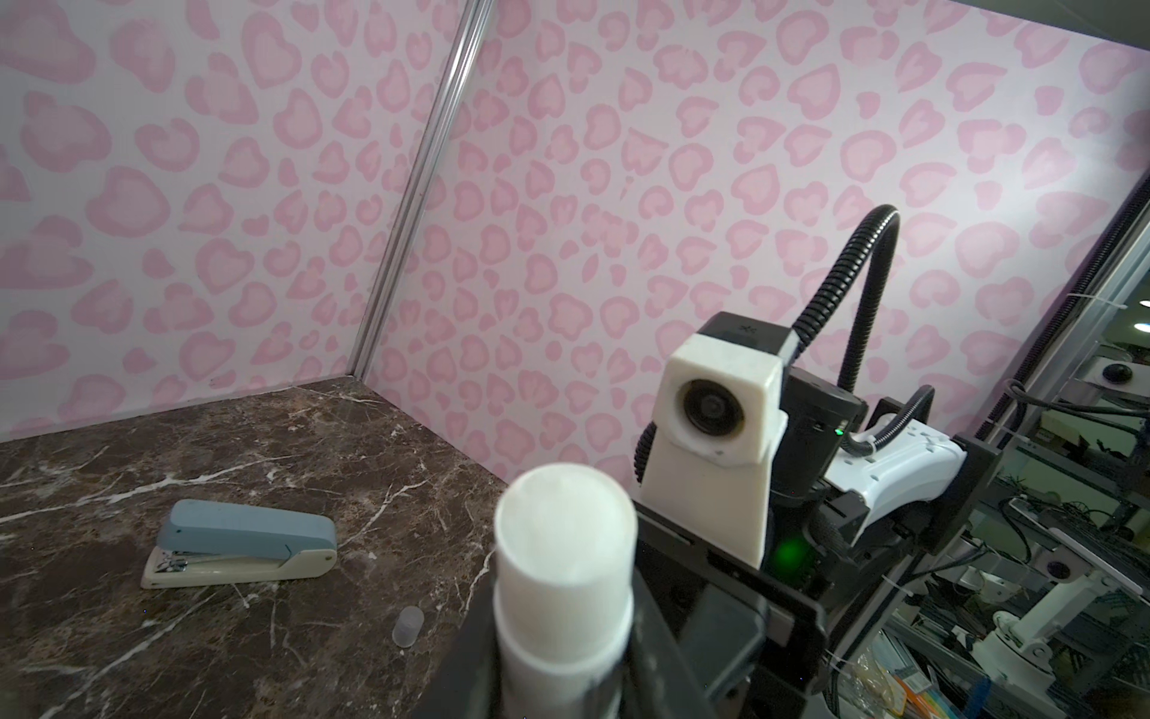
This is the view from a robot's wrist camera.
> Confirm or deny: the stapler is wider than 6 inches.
no
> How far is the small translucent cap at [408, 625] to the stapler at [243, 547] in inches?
6.8 inches
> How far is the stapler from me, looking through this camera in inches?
15.1 inches
